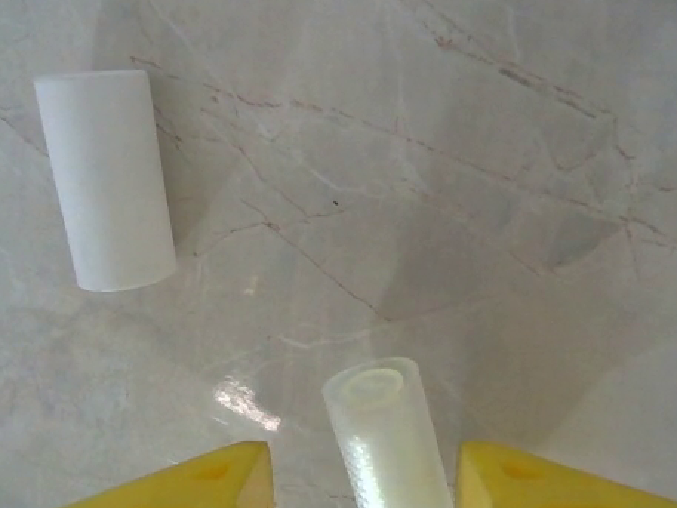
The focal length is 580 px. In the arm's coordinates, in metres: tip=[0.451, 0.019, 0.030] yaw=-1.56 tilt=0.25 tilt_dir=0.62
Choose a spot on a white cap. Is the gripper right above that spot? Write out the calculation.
White cap: pixel (105, 178)
Where the gripper would land: (363, 473)
Gap right in the image ~ -0.037 m
Gap up in the image ~ 0.046 m
Image right, in the arm's axes = (cos(yaw), sin(yaw)) = (cos(-1.56), sin(-1.56)) = (0.011, -1.000)
Image up, in the arm's axes = (-sin(yaw), cos(yaw)) = (1.000, 0.011)
Move = gap right * image right + gap up * image up = -0.037 * (0.011, -1.000) + 0.046 * (1.000, 0.011) = (0.046, 0.038) m
Target = tip + move = (0.451, 0.019) + (0.046, 0.038) = (0.497, 0.057) m
Length of the move = sqrt(0.046**2 + 0.038**2) = 0.060 m
Lined up (within 0.02 m)? 0.060 >= 0.02, so no
